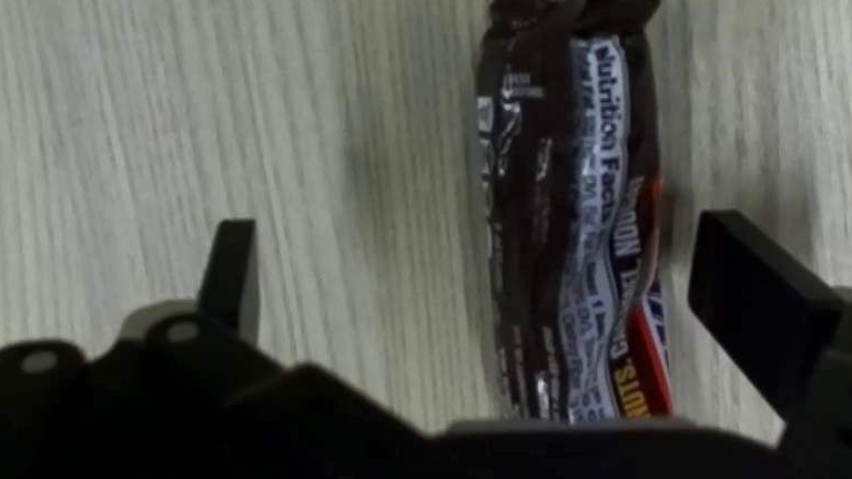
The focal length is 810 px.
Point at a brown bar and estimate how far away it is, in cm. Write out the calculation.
Location: (568, 211)
Opposite edges: (485, 203), (658, 198)
Apparent size = √((658 − 485)² + (203 − 198)²) = 173 px
True size ≈ 3.3 cm
Depth = focal length × true size ÷ apparent size = 810 × 3.3 ÷ 173 = 15.5 cm
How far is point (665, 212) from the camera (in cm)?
17.6
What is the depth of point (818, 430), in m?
0.086
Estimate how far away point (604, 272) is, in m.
0.154
